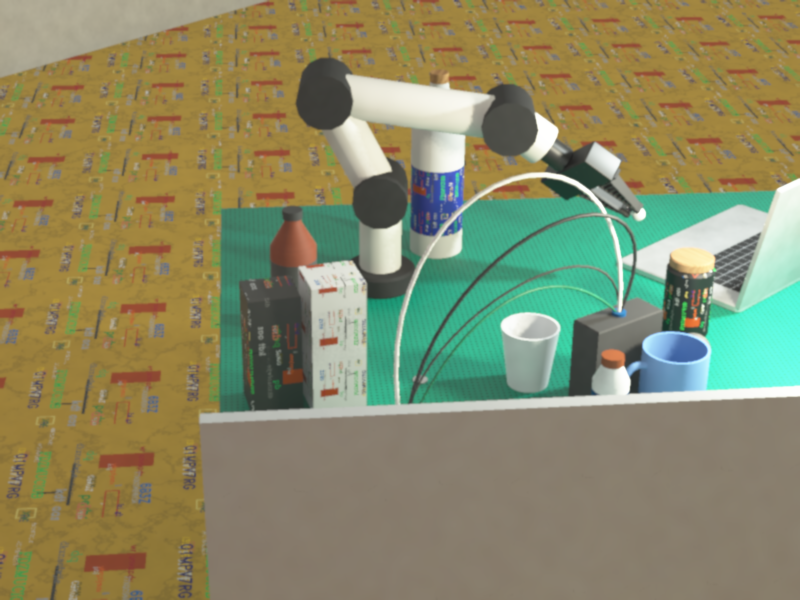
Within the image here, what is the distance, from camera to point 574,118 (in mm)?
4900

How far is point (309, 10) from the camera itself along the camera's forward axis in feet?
19.80

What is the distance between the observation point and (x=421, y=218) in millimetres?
2457

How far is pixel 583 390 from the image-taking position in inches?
80.42

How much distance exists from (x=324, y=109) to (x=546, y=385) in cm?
52.9

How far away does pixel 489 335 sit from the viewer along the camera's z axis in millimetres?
2237

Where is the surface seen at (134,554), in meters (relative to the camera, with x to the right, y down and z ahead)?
(-0.492, 0.472, 2.739)

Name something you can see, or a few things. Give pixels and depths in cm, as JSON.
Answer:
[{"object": "jar", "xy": [688, 291], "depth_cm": 217.9}, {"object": "bottle", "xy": [436, 185], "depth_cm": 242.2}]

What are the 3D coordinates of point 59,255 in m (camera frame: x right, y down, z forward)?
(-0.900, -0.118, 3.903)

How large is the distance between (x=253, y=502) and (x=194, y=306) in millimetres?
2036

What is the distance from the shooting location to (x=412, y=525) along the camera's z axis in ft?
5.54

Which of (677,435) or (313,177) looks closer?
(677,435)

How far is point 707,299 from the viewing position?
2194 millimetres

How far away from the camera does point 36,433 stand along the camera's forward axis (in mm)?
3112

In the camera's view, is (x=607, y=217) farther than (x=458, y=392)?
No

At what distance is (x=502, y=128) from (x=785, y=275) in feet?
1.75

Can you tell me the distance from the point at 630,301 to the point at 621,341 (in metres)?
0.08

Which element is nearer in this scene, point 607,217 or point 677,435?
point 677,435
